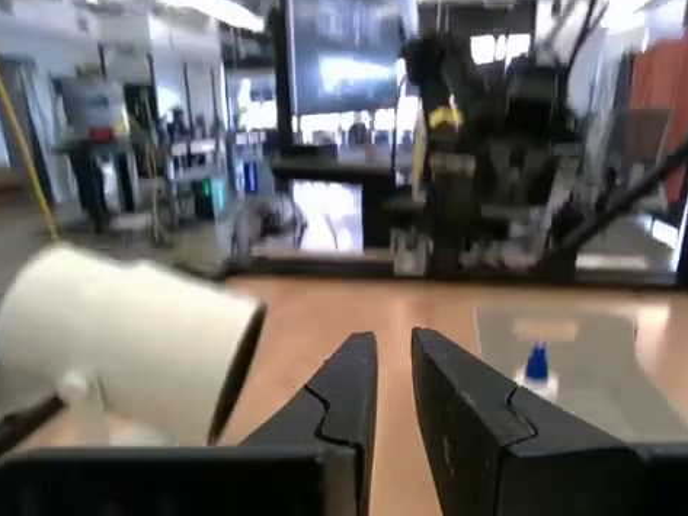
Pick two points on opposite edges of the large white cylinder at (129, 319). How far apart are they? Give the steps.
Real size: about 9.3 cm
Opposite edges: (105, 391), (150, 260)
Size in the image = sqrt((150 - 105)^2 + (391 - 260)^2) = 139 px
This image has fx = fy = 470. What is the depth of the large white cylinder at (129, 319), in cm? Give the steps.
Distance from the camera = focal length * real size / size in the image = 470 * 9.3 / 139 = 31.4 cm
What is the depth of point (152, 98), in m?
4.389
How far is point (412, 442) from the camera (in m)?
0.403
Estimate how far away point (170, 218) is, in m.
4.476
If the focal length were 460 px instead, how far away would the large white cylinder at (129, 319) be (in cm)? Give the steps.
Distance from the camera = focal length * real size / size in the image = 460 * 9.3 / 139 = 30.8 cm
